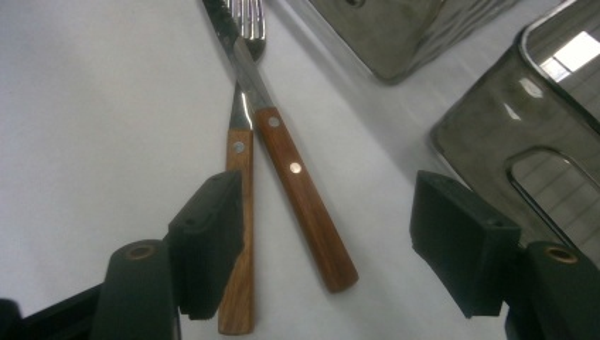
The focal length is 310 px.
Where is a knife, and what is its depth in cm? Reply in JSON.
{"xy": [338, 272], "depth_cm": 14.2}
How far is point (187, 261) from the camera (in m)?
0.067
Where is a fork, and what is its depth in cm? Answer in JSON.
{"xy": [237, 310], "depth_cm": 13.9}
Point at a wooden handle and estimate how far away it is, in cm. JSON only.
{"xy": [326, 244], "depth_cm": 14.6}
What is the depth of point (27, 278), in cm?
15.2
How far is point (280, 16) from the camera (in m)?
0.194
